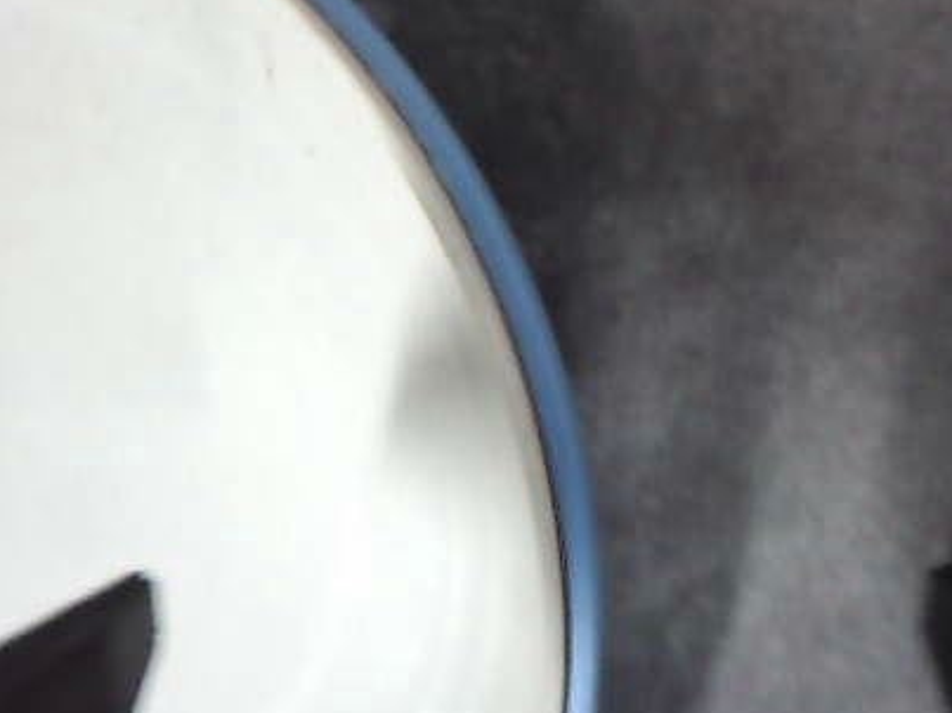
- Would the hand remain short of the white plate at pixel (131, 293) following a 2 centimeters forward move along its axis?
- Yes.
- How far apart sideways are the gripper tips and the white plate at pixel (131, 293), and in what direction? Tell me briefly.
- 6.0 centimeters left to line up with the white plate at pixel (131, 293).
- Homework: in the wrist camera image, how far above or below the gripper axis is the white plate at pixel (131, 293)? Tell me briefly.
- Shift 2.4 centimeters up to line up.
